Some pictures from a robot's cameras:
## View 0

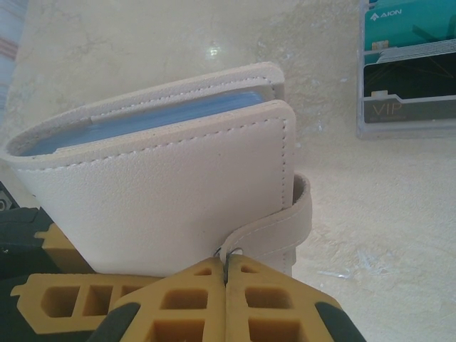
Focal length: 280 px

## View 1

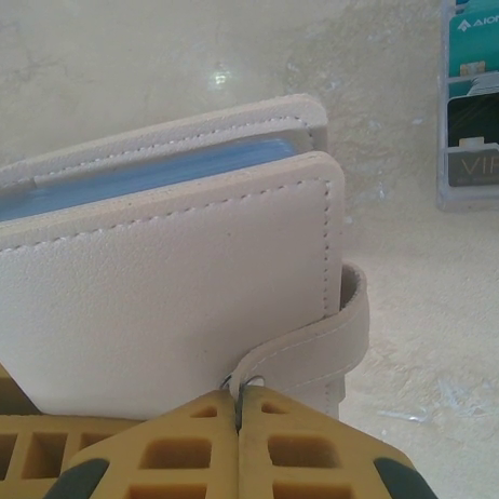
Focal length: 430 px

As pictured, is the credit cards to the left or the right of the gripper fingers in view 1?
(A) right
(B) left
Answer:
B
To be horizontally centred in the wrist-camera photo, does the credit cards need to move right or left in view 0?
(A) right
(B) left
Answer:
A
